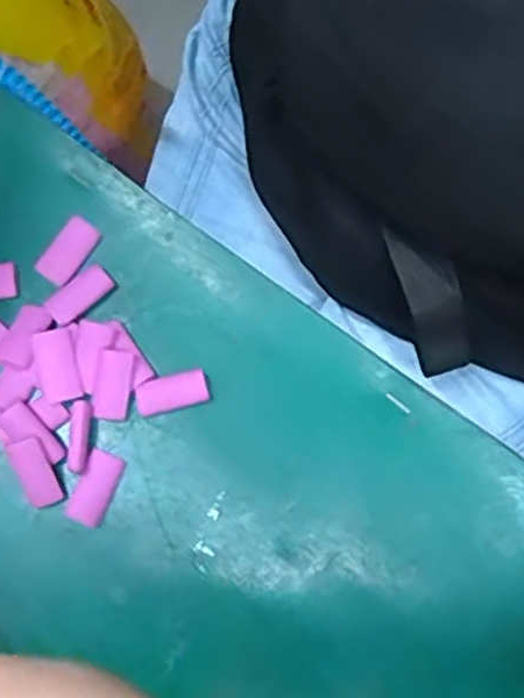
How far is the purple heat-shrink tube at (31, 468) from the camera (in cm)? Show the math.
Edge pixels: (20, 440), (51, 506)
True size ≈ 2.5 cm
Size in pixels = √((51 − 20)² + (506 − 440)²) = 73 px
Focal length ≈ 800 px
Depth = focal length × true size / size in pixels = 800 × 2.5 / 73 = 27.4 cm
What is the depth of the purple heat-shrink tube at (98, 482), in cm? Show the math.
Edge pixels: (110, 453), (79, 523)
True size ≈ 2.7 cm
Size in pixels = √((110 − 79)² + (523 − 453)²) = 77 px
Depth = focal length × true size / size in pixels = 800 × 2.7 / 77 = 28.1 cm
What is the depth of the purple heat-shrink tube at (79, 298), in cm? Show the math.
Edge pixels: (52, 317), (107, 273)
True size ≈ 2.6 cm
Size in pixels = √((107 − 52)² + (317 − 273)²) = 70 px
Depth = focal length × true size / size in pixels = 800 × 2.6 / 70 = 29.7 cm
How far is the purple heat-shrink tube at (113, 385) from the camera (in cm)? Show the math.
Edge pixels: (119, 350), (107, 420)
True size ≈ 2.5 cm
Size in pixels = √((119 − 107)² + (420 − 350)²) = 71 px
Depth = focal length × true size / size in pixels = 800 × 2.5 / 71 = 28.2 cm
